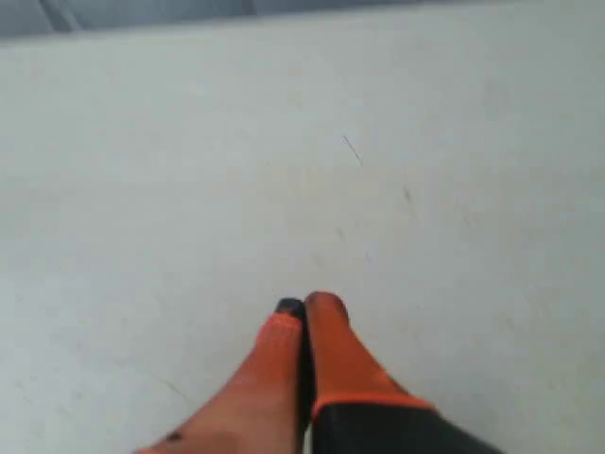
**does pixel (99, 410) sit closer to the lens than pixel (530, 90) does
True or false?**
true

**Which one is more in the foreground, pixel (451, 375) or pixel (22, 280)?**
pixel (451, 375)

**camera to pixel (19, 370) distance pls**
0.314 meters

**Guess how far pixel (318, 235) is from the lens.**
0.325 meters

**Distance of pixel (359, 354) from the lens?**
0.090 meters

